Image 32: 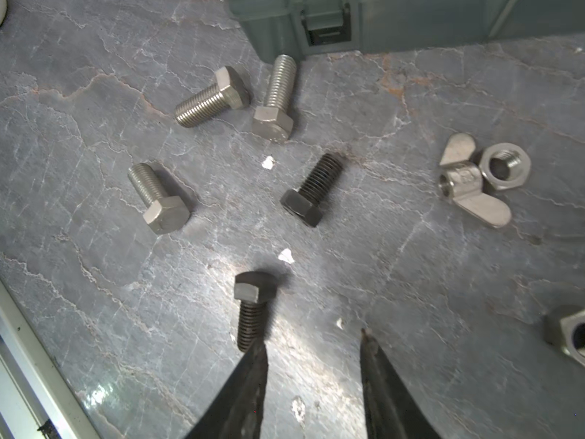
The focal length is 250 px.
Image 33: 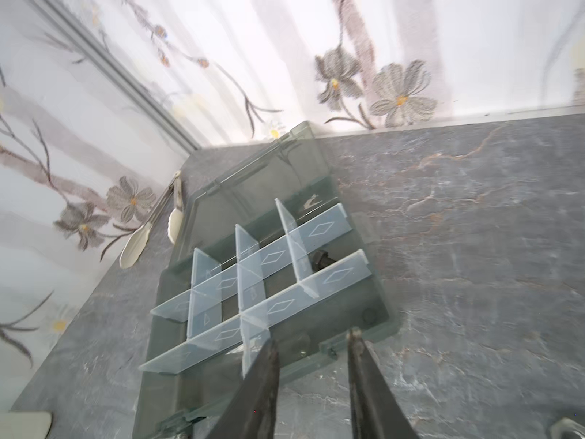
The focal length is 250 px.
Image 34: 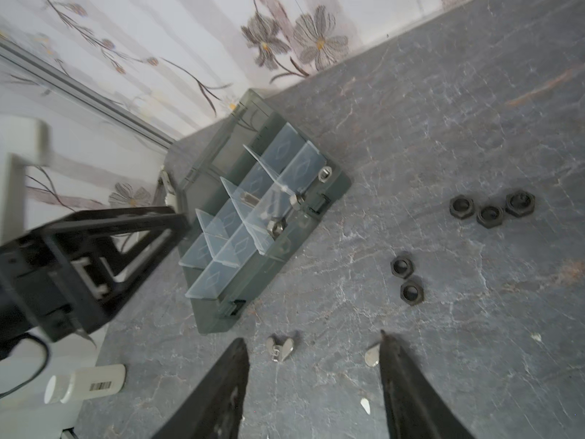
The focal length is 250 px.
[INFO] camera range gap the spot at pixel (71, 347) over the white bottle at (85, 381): 149 millimetres.
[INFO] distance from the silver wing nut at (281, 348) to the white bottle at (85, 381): 430 millimetres.
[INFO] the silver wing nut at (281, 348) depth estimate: 318 millimetres.
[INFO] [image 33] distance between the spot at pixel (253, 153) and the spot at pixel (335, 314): 385 millimetres.
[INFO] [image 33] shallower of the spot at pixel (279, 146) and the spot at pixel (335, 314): The spot at pixel (335, 314).
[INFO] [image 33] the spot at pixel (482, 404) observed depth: 186 millimetres.
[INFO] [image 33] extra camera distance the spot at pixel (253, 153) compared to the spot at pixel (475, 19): 291 millimetres.
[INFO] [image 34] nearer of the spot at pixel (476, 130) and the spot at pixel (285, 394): The spot at pixel (476, 130).
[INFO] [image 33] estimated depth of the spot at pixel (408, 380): 218 millimetres.
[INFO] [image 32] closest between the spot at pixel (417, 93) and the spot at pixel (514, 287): The spot at pixel (514, 287).
